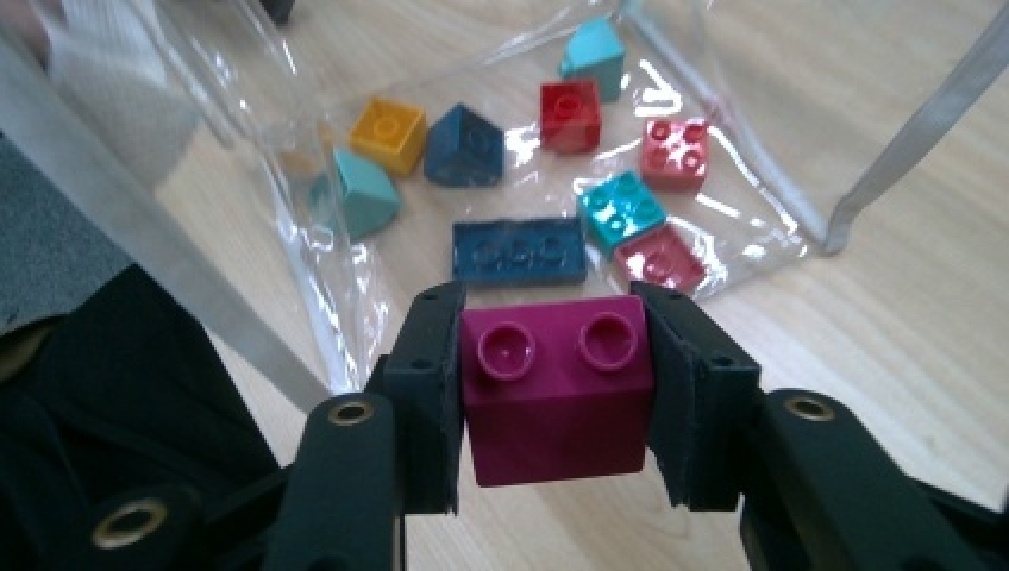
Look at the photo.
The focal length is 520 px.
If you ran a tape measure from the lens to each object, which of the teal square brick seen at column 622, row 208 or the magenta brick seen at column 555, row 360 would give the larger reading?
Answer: the teal square brick
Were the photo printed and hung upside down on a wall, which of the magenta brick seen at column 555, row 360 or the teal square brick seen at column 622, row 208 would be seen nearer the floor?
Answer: the teal square brick
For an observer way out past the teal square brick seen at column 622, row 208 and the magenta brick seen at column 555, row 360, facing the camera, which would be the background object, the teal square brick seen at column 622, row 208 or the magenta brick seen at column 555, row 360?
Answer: the magenta brick
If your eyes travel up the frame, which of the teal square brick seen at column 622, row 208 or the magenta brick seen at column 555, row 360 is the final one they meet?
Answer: the teal square brick
